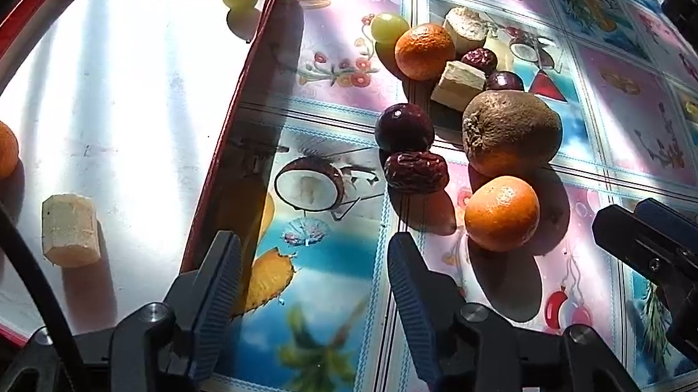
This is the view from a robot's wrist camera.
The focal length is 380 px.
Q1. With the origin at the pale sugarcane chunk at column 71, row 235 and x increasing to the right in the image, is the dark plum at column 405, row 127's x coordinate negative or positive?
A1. positive

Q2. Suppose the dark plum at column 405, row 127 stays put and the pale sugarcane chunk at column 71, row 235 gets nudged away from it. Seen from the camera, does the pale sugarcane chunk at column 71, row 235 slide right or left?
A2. left

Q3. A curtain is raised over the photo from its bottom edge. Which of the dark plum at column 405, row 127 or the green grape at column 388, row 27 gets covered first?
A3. the dark plum

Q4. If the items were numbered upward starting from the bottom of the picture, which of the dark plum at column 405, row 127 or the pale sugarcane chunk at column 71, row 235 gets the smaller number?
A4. the pale sugarcane chunk

